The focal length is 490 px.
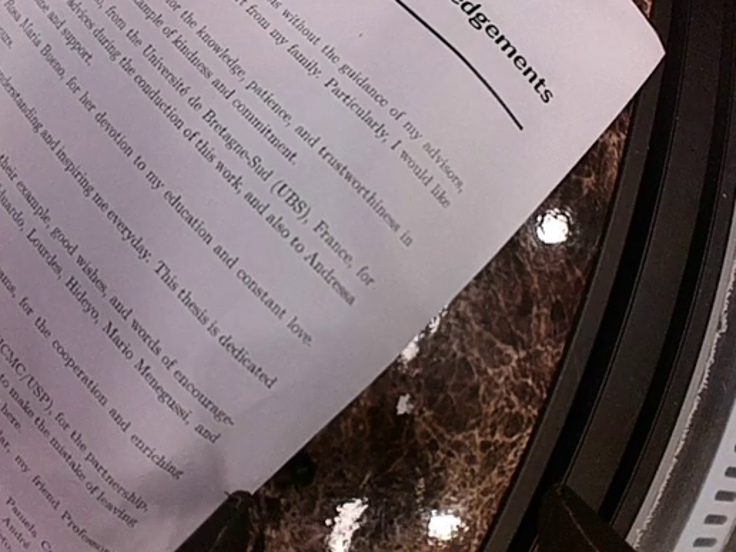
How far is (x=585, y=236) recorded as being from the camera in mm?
138

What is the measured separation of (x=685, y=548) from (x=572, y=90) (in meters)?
0.181

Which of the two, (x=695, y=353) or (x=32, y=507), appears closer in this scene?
(x=32, y=507)

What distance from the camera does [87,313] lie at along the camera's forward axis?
4.30 inches

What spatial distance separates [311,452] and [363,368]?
1.09 inches

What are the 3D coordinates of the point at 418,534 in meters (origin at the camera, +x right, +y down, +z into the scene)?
(0.014, 0.077, 0.131)

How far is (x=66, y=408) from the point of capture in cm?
10.8

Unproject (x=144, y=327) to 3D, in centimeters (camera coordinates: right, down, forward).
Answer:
(-5.5, 1.3, 11.2)

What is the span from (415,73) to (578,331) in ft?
0.292

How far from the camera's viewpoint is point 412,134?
0.123 m

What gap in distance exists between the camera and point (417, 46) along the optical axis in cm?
12.3

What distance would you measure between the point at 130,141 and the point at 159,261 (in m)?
0.031

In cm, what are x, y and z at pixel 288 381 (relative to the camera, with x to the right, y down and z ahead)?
(-2.0, 2.6, 11.8)

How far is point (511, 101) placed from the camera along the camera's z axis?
0.129m

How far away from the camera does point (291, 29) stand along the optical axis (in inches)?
4.61

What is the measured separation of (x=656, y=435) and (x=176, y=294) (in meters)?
0.160

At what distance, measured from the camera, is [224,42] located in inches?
4.49

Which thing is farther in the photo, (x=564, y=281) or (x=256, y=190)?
(x=564, y=281)

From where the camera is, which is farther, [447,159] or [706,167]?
[706,167]

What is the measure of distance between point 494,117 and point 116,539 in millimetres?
158

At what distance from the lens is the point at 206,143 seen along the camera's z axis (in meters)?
0.114
